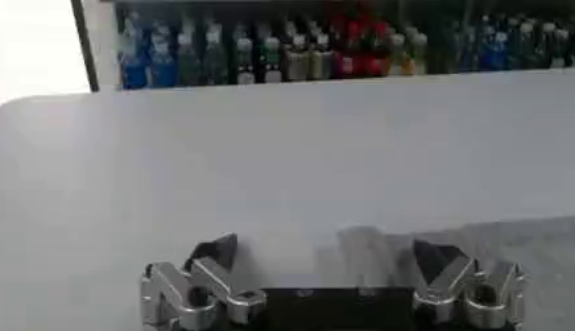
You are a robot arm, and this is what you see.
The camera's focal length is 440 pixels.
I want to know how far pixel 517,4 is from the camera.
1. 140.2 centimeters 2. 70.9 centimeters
1.
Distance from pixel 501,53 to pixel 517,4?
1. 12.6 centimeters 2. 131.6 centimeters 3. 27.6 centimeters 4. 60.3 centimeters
3.
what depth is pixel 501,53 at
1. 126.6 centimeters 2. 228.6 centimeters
1.
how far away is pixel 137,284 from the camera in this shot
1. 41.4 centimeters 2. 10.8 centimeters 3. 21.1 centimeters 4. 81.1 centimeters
3.
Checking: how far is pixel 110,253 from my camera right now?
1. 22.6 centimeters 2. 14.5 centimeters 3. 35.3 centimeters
1.
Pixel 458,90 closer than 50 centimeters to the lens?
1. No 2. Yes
2.
